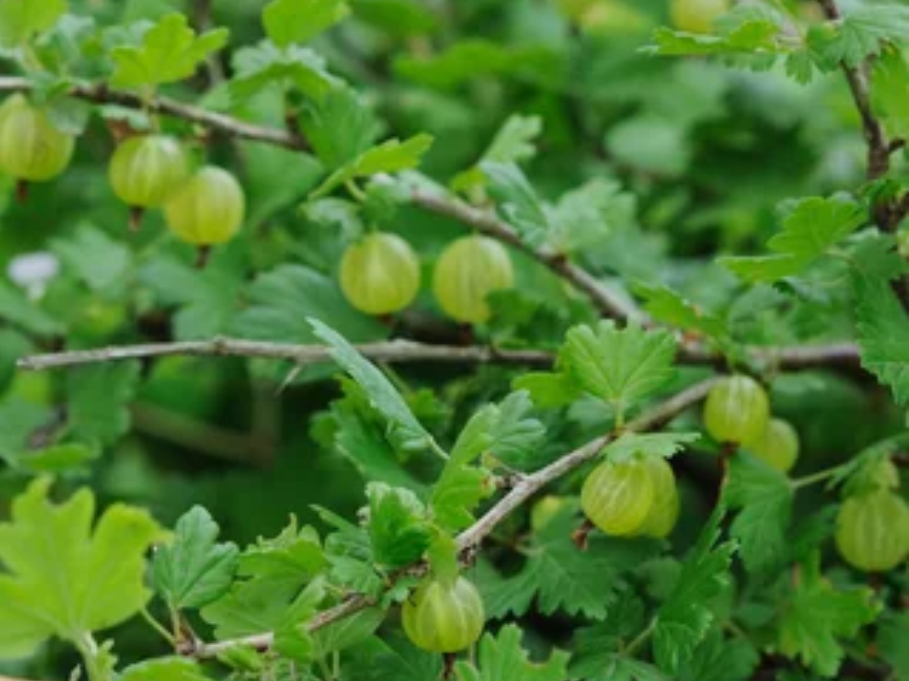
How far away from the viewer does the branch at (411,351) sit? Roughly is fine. The branch at (411,351) sits about 21in away.
